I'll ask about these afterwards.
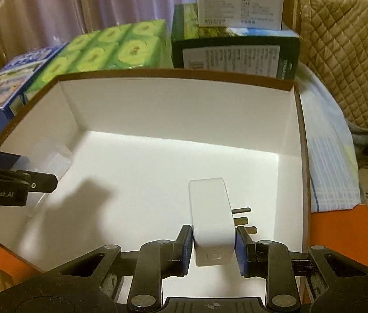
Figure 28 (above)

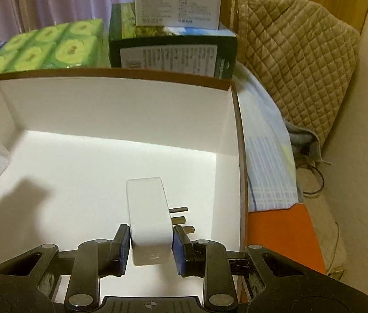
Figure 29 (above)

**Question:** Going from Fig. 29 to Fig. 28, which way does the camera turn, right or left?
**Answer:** left

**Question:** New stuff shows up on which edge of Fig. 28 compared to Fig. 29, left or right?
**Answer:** left

